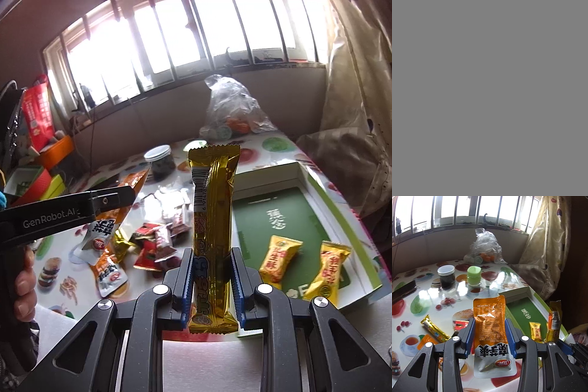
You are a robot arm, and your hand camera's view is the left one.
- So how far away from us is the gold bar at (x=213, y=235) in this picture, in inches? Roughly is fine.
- 4 in
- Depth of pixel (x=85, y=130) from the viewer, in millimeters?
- 676 mm
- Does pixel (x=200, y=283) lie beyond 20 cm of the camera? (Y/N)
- N
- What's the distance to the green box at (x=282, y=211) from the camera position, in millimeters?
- 250 mm
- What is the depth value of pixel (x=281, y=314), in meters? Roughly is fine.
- 0.05 m
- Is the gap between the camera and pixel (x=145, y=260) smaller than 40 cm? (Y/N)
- Y
